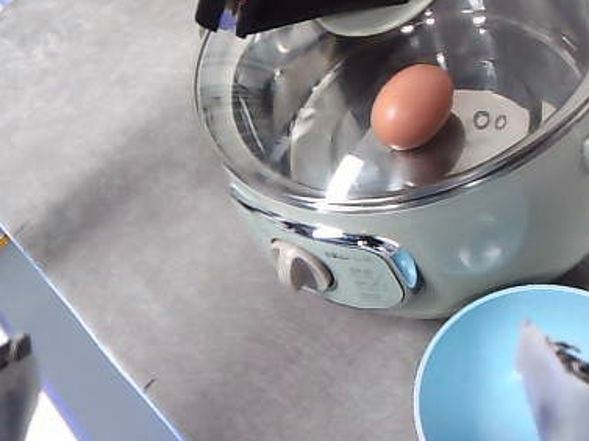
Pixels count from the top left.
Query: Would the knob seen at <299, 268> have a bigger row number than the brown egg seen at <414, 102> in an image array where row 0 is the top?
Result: yes
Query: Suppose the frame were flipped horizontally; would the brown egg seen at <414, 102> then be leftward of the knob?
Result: yes
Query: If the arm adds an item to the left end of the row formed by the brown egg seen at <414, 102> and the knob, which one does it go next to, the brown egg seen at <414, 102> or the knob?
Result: the knob
